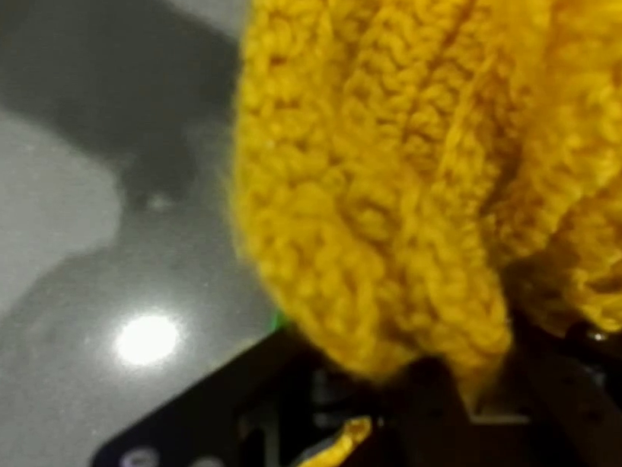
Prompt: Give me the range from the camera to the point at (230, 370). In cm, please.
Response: 10.6 cm

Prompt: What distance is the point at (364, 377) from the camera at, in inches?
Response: 4.1 in

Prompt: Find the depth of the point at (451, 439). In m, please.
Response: 0.081 m

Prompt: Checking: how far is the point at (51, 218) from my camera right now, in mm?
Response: 245 mm

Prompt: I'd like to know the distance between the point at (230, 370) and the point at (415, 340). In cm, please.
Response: 3.7 cm

